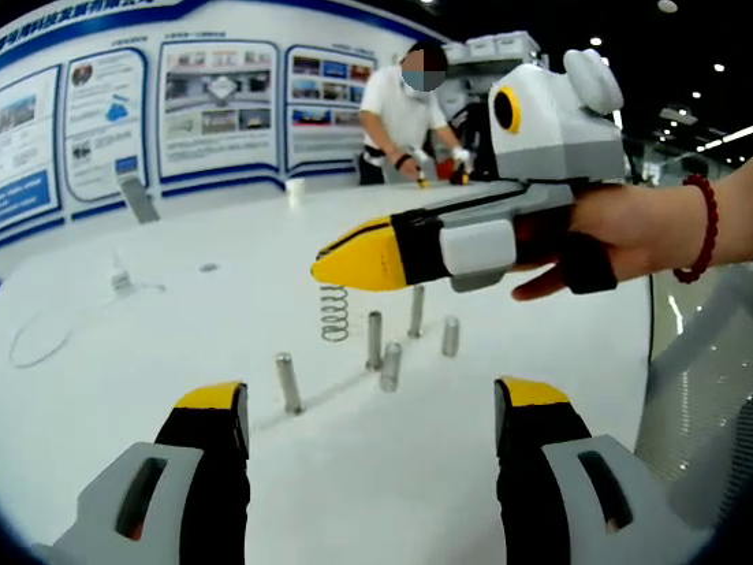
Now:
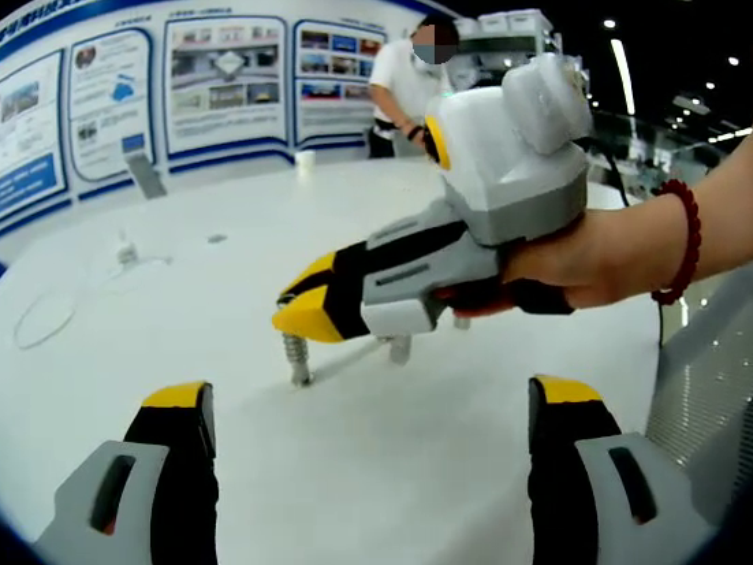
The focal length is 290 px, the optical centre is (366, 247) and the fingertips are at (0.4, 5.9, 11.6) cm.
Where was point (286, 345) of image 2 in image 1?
[278, 373]
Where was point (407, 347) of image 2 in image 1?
[397, 376]
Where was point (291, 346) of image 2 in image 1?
[283, 375]
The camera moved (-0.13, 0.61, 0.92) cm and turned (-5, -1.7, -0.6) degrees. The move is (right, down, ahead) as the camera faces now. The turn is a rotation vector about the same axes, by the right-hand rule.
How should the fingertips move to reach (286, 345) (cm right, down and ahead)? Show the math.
Match in image 1: (278, 373)
Lens distortion: too large to triangulate
Depth ≈ 18.2 cm
Right of the camera ≈ -5.4 cm
Down from the camera ≈ 6.6 cm
Offset = (right, down, depth) - fingertips = (-5.4, 6.6, 18.2) - (0.4, 5.9, 11.6) = (-5.8, 0.7, 6.6) cm
Between the fingers? no
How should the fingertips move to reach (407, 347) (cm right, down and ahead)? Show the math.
Match in image 1: (397, 376)
Lens distortion: small
Without the rotation = (397, 376) rotated by (5, 1.7, 0.6) degrees = (403, 347)
Disparity in x = 403 - 407 = -4 px, too small to triangulate
Depth ≈ 23.5 cm
Right of the camera ≈ 3.6 cm
Down from the camera ≈ 8.5 cm
Offset = (right, down, depth) - fingertips = (3.6, 8.5, 23.5) - (0.4, 5.9, 11.6) = (3.2, 2.6, 11.9) cm
Between the fingers? no
